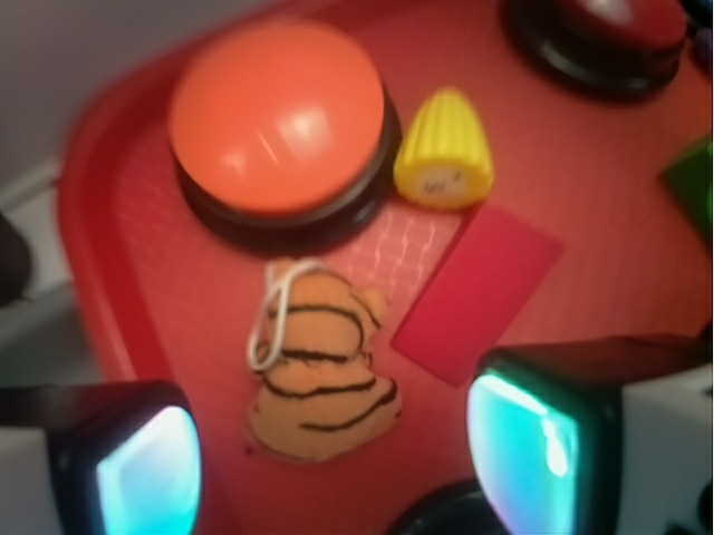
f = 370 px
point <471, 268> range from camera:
4.8 inches
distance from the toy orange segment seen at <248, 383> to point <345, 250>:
Not in view
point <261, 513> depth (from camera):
5.0 inches
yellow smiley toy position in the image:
<444, 149>
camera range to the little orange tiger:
4.2 inches
